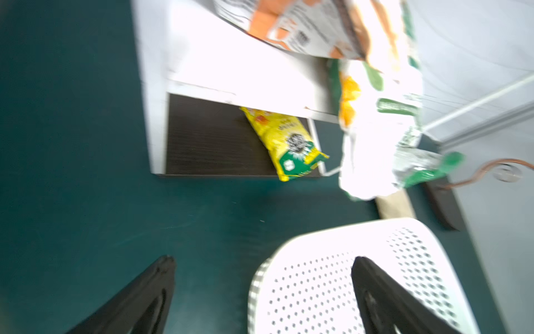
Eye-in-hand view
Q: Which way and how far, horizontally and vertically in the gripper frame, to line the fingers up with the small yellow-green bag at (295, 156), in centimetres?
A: 5.1 right and 4.0 down
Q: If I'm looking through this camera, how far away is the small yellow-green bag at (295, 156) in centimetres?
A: 30.3
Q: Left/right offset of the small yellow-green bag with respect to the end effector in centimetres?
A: 5.1 right
